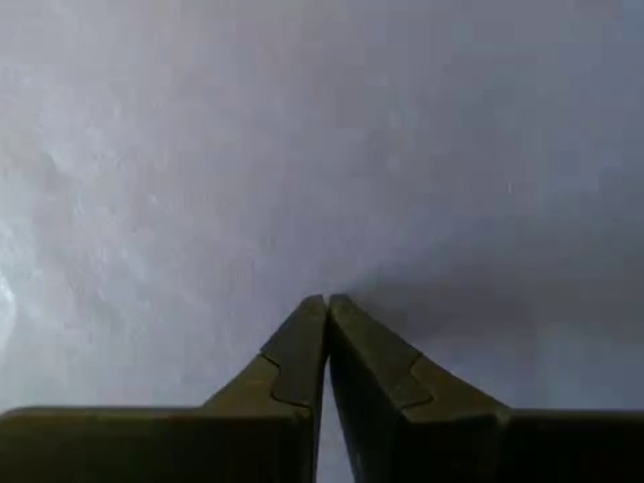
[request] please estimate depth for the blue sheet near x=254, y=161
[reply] Close to 9.7 cm.
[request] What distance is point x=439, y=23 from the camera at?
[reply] 8.7 cm, roughly.
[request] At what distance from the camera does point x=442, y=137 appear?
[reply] Maybe 9.0 cm.
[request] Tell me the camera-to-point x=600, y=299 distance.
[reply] It's 8.9 cm away.
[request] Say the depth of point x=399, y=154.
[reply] Roughly 9.2 cm.
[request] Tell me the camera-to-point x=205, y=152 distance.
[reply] The depth is 9.9 cm.
